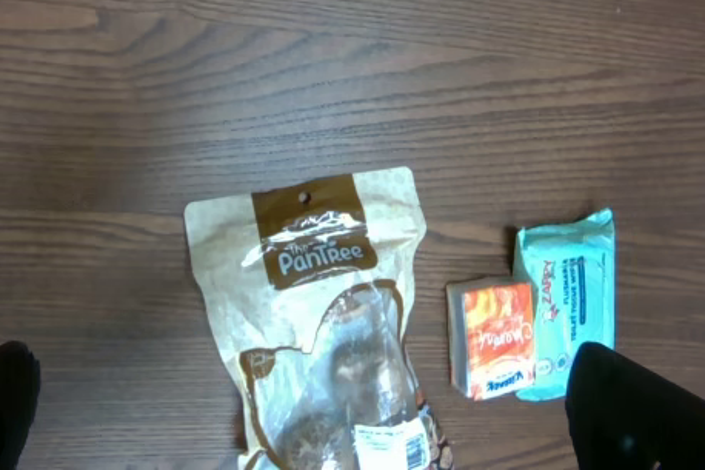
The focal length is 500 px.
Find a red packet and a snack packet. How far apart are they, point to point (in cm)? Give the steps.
Red packet: pixel (493, 345), depth ≈ 33.4 cm
Snack packet: pixel (304, 247), depth ≈ 30.9 cm
Difference across the image ≈ 14.5 cm
Depth difference = 33.4 - 30.9 = 2.5 cm
Straight-line distance = √(difference across the image² + depth difference²) = √(14.5² + 2.5²) = 14.7 cm
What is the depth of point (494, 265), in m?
0.36
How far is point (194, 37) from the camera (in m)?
0.31
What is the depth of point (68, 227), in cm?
30.3
